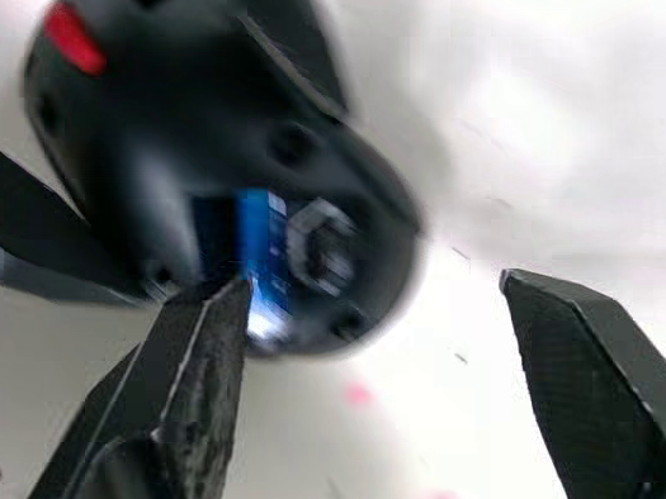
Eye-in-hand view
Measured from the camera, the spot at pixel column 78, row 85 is 10 cm away.
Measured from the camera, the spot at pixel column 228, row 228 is 11 cm away.
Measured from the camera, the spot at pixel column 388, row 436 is 14 cm away.
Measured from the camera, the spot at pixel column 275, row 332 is 11 cm away.
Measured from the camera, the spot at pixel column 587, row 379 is 7 cm away.
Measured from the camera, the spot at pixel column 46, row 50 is 11 cm away.
